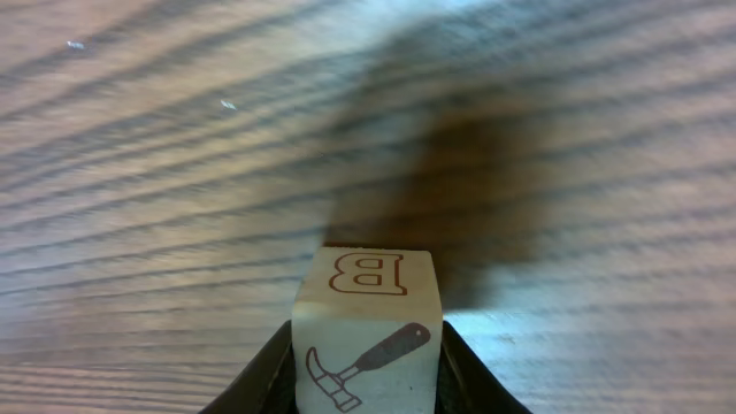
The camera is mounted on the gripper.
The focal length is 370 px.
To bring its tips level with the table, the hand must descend seventeen millimetres.
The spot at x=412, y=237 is zero millimetres above the table.
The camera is ninety-three millimetres above the table.
